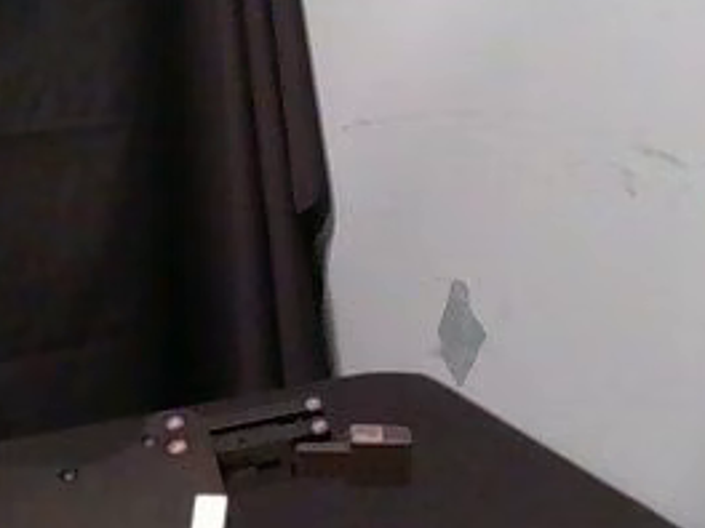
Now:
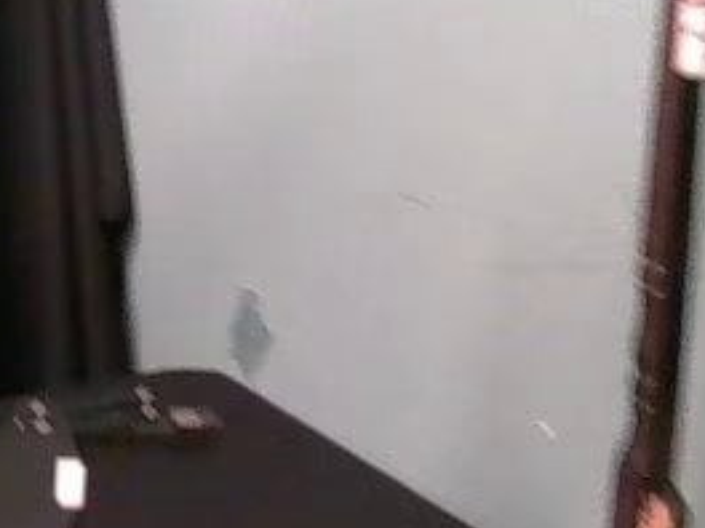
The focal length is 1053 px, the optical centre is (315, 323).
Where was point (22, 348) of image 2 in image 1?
[214, 353]
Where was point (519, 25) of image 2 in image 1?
out of view
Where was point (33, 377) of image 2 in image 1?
[226, 385]
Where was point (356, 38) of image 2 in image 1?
out of view
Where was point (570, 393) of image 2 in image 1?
out of view
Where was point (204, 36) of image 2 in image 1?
out of view
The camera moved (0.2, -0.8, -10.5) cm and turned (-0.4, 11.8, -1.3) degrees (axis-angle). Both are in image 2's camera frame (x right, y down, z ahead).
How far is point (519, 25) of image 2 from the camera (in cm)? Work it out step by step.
In image 1: out of view, so can't triangulate
Depth ≈ 53.4 cm
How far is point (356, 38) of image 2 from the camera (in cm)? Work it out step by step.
In image 1: out of view, so can't triangulate
Depth ≈ 64.5 cm
